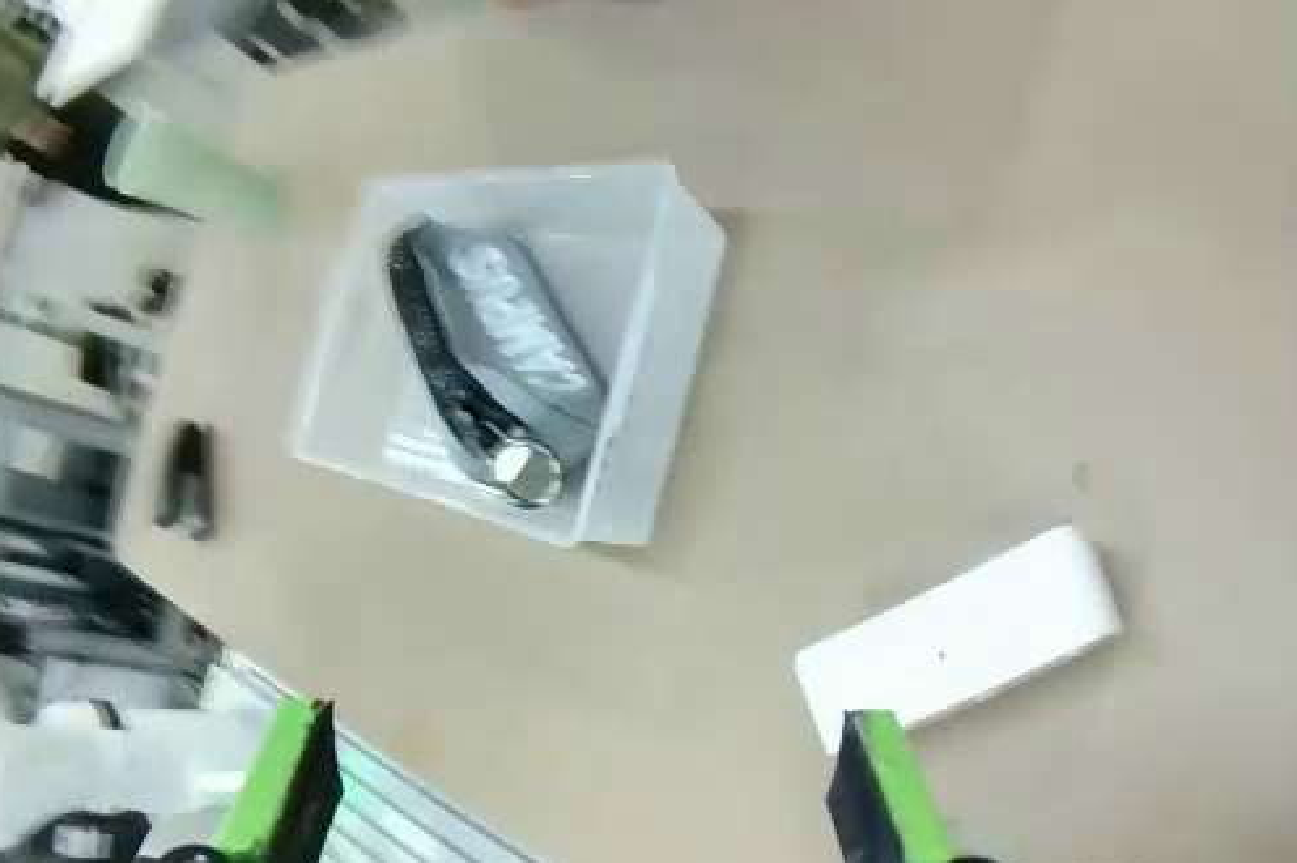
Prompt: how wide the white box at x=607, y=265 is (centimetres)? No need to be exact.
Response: 21 centimetres.

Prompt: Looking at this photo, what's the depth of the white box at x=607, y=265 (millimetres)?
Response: 603 millimetres.

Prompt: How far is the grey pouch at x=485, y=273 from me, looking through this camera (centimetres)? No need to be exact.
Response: 65 centimetres.

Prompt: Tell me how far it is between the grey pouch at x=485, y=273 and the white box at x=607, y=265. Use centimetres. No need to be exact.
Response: 10 centimetres.

